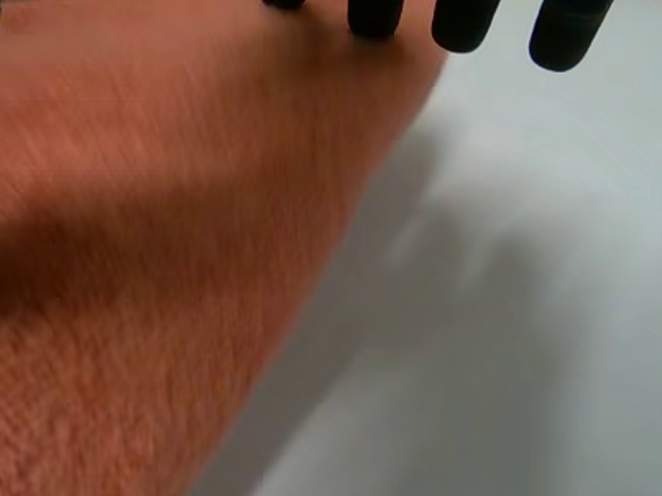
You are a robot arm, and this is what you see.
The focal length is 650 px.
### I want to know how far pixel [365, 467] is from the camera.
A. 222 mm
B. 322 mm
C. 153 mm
C. 153 mm

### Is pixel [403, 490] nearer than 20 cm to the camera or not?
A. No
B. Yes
B. Yes

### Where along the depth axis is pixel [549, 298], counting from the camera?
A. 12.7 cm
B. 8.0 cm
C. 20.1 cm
C. 20.1 cm

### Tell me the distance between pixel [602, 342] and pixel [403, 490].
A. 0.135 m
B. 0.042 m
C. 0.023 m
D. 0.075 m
D. 0.075 m

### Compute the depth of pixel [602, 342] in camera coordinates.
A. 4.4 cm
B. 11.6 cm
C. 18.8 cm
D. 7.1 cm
C. 18.8 cm

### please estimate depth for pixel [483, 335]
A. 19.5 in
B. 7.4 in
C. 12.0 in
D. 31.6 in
B. 7.4 in

